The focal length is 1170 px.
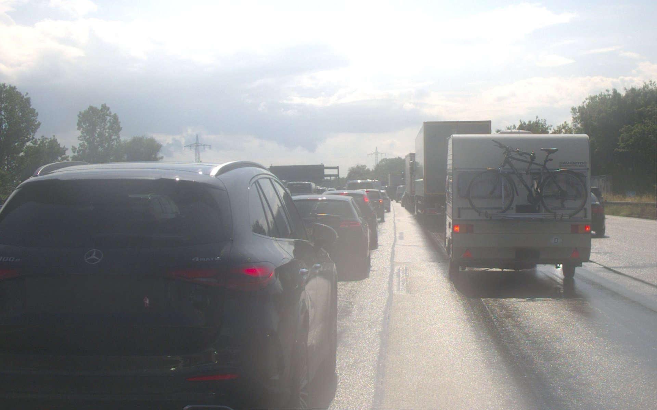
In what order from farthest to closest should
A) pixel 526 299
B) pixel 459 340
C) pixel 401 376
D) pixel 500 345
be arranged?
pixel 500 345 → pixel 526 299 → pixel 459 340 → pixel 401 376

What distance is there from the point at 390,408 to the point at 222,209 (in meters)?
2.74

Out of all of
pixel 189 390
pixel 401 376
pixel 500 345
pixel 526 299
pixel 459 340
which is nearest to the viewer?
pixel 189 390

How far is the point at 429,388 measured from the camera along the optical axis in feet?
28.8

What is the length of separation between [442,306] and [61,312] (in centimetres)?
1010

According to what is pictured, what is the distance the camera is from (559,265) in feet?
60.3

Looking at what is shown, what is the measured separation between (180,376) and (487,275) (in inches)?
511

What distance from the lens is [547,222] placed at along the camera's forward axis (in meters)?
17.8

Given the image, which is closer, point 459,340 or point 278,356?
point 278,356

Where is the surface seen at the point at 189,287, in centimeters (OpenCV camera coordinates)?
(-64, 41, 549)

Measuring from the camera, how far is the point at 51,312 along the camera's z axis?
215 inches

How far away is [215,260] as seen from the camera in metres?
5.52

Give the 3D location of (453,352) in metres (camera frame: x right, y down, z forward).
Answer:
(1.17, 1.39, 10.84)

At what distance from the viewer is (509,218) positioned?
17518 mm

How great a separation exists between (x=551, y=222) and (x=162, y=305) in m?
13.0

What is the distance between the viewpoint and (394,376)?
362 inches

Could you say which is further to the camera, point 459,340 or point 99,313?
point 459,340

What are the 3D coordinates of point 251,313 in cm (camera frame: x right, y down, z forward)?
(-35, 52, 548)

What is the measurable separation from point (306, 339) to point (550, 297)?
38.7ft

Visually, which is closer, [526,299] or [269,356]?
[269,356]

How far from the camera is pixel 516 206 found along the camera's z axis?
58.3 ft

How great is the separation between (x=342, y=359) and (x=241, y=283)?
492 centimetres

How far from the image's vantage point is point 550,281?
58.5 feet
